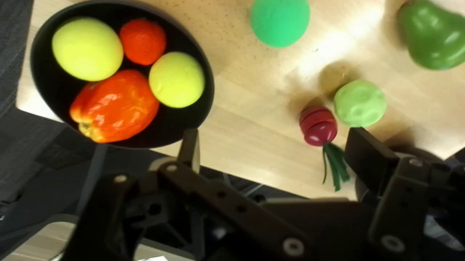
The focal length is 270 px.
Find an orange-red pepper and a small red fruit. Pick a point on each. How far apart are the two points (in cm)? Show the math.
Orange-red pepper: pixel (118, 107), depth ≈ 27.6 cm
Small red fruit: pixel (143, 42), depth ≈ 26.0 cm
Gap across the image ≈ 7.0 cm
Depth gap = 27.6 - 26.0 = 1.6 cm
Straight-line distance = √(gap across the image² + depth gap²) = √(7.0² + 1.6²) = 7.2 cm
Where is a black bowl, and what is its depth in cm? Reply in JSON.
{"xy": [172, 125], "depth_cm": 34.1}
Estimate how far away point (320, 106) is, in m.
0.40
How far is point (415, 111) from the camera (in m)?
0.43
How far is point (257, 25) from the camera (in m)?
0.26
